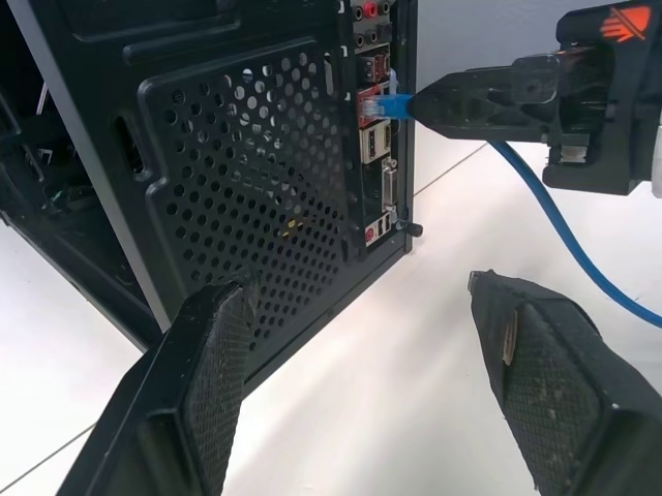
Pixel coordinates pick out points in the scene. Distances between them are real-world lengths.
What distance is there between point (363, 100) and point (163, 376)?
0.19 metres

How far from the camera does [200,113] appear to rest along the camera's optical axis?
0.490ft

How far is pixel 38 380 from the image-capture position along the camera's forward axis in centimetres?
24.1

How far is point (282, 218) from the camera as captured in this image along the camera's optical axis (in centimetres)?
20.2

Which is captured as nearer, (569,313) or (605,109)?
(569,313)

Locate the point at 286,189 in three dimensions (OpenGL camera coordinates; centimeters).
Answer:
(-2.1, 2.9, -19.5)

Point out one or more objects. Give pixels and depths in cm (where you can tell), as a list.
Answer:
- mesh vent (260, 197)
- red-framed port (363, 110): 22.1 cm

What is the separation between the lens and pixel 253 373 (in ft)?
0.72

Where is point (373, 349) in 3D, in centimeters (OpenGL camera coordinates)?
(2.6, -5.9, -24.2)

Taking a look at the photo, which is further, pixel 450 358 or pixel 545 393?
pixel 450 358

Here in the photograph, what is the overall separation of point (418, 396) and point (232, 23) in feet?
0.63

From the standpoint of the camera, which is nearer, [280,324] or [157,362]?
[157,362]

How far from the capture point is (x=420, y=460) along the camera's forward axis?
0.18 m

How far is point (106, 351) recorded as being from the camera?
256mm

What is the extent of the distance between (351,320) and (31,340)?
21.5 cm

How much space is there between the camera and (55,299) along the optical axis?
11.99 inches

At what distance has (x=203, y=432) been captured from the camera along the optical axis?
0.214 feet

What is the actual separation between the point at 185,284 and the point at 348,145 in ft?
0.37
